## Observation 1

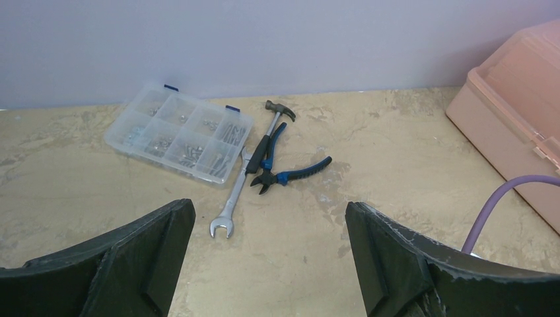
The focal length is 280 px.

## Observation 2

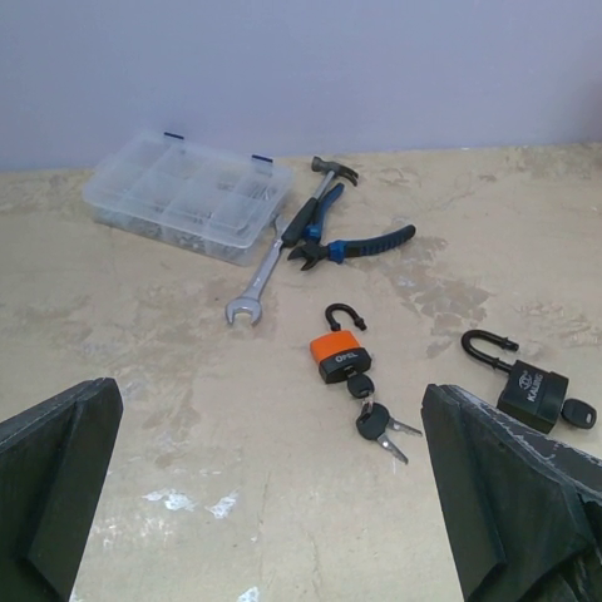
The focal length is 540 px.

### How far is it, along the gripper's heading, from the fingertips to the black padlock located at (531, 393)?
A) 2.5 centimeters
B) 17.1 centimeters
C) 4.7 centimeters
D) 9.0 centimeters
B) 17.1 centimeters

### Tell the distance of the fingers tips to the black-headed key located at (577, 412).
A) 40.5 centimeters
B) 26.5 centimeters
A) 40.5 centimeters

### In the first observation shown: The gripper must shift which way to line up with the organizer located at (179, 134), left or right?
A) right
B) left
B) left

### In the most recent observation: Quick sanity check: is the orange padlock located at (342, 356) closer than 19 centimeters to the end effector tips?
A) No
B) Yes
A) No

